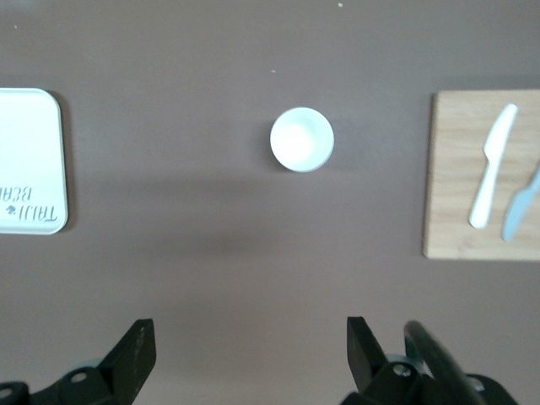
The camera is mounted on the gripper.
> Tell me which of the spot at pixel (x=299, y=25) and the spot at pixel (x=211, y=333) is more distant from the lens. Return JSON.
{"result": "spot at pixel (x=211, y=333)"}
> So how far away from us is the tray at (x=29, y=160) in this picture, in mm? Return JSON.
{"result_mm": 498}
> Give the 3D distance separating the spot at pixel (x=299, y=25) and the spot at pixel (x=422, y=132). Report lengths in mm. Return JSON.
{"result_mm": 229}
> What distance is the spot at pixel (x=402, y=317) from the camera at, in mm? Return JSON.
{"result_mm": 507}
